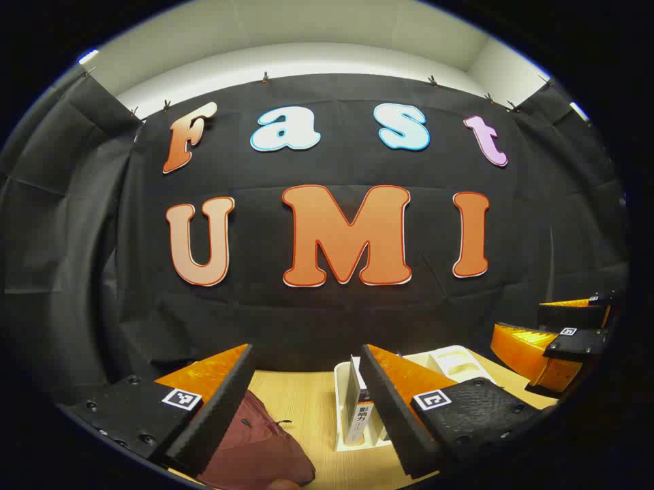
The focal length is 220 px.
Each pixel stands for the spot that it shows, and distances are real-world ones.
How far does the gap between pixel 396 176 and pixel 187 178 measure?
2.355 feet

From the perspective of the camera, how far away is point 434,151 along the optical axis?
2.019ft

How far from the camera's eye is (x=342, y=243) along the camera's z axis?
0.608 m

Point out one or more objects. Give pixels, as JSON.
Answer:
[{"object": "white bookshelf", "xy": [342, 399]}, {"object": "dark red schoolbag", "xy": [260, 452]}]

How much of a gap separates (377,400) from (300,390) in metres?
0.632

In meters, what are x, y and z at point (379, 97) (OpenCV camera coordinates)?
(0.224, -0.644, 0.645)

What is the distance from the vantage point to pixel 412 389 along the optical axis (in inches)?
2.92

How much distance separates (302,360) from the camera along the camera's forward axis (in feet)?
2.085

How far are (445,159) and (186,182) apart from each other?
2.983 feet

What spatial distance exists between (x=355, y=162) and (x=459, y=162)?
1.218 feet

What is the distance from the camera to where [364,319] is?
0.623 metres

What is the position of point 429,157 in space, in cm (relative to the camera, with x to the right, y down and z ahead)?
(35.0, -32.9, 62.0)

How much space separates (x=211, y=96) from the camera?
63.7 centimetres

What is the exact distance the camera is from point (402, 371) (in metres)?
0.096

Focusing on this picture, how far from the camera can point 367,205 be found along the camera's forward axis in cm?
61.7
